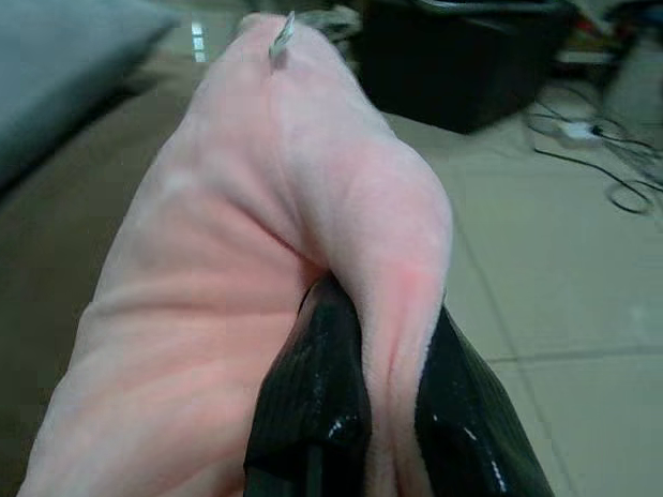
(1) Compute the norm of the vector from pixel column 578, row 317 to pixel column 104, row 18. Measure in cm. No need to be exact. Just the number.
Solution: 97
(2) i need the depth for pixel column 578, row 317
Measure in cm. No need to be exact. Just the number.
Solution: 92
(3) Can you tell how far pixel column 104, row 18 is from the camera? Measure in cm. No need to be exact. Just the number.
Solution: 47
(4) Would you say pixel column 187, row 300 sits under 30 centimeters away from the camera? Answer yes or no.
Solution: yes
